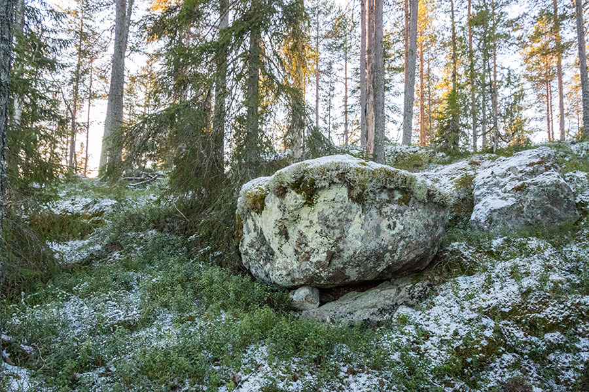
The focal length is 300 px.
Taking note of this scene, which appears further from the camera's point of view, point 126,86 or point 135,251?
point 126,86

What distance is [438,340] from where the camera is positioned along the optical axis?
4156 mm

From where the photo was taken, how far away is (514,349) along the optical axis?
395 centimetres

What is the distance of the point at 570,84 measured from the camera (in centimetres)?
2484

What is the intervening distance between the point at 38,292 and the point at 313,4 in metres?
19.1

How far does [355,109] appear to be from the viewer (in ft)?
60.3

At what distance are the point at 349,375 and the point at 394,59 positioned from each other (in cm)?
1710

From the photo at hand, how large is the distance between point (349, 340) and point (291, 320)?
1005 mm

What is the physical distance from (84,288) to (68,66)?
5391 mm

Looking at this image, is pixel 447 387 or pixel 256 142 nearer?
pixel 447 387

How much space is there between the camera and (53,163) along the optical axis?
5641 mm

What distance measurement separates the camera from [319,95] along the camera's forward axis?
78.9ft

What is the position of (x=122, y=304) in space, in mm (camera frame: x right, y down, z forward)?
(-2765, 1754, 4863)

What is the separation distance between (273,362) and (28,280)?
4801mm

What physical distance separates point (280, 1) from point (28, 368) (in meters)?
7.80

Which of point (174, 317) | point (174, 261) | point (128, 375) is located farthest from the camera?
point (174, 261)

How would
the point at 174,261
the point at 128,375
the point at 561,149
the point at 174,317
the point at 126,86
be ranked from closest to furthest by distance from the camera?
the point at 128,375 < the point at 174,317 < the point at 174,261 < the point at 561,149 < the point at 126,86

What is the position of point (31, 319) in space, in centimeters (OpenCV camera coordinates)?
(-367, 172, 421)

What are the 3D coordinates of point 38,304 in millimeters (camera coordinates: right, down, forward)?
(-4097, 1747, 4844)

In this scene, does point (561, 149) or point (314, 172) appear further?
point (561, 149)

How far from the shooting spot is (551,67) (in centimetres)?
1767

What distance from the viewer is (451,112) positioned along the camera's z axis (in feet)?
39.2

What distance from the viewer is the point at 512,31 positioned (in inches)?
567
